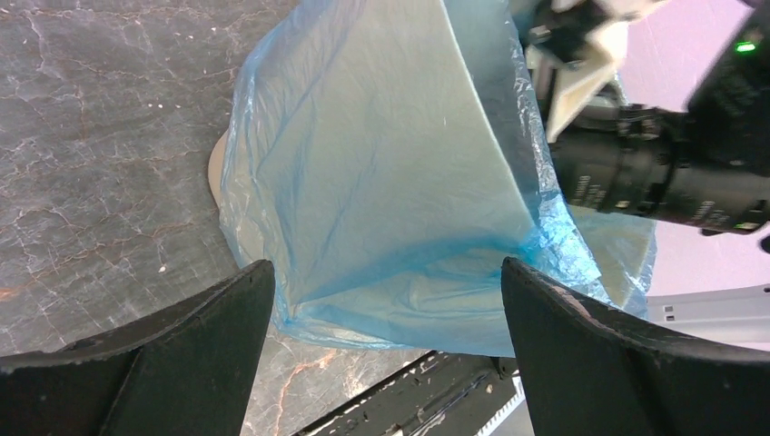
Compute the depth of the trash bag at pixel (389, 186) in camera coordinates.
(a) 8.8 cm
(b) 27.0 cm
(c) 15.4 cm
=> (c) 15.4 cm
